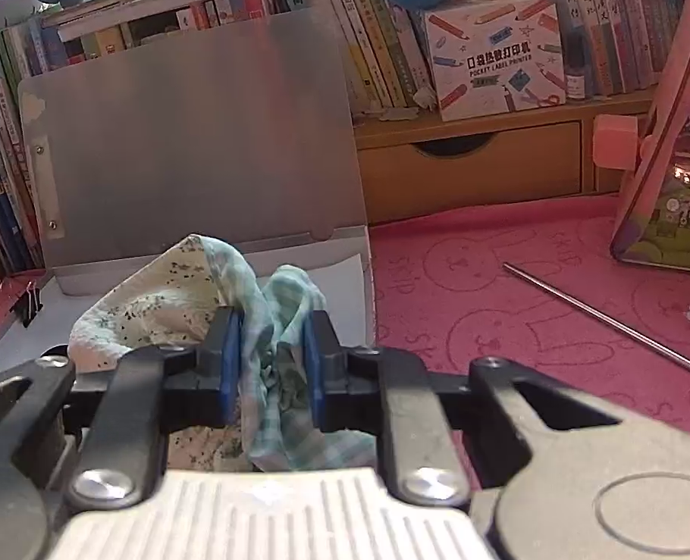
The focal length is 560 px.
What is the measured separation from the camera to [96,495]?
5.6 cm

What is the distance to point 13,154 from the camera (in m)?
0.482

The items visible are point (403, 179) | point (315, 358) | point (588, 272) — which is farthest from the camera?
point (403, 179)

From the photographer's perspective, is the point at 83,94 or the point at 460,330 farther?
the point at 83,94

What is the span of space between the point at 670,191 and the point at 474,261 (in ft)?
0.542

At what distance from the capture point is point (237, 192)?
1.533 ft

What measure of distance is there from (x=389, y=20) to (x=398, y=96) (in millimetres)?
73

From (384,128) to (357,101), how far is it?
5.6cm

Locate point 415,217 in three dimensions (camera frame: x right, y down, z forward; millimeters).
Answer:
(63, -55, 499)

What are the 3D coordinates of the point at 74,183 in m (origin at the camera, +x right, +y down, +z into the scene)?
(-0.249, -0.085, 0.475)

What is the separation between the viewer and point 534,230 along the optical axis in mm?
463

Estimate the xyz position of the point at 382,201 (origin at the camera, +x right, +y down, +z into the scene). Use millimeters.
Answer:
(33, -69, 495)

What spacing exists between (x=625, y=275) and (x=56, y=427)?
40.4 centimetres

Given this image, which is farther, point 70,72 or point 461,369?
point 70,72

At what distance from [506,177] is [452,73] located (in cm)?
10.3

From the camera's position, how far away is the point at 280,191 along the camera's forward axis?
1.515ft

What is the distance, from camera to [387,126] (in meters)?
0.489

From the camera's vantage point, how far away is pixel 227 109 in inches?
17.60

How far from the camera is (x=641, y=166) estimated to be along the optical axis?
371mm

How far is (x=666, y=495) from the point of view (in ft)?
0.183

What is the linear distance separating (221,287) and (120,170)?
384 millimetres

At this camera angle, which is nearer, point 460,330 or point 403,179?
point 460,330

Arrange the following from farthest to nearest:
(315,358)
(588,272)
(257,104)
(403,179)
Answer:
(403,179)
(257,104)
(588,272)
(315,358)
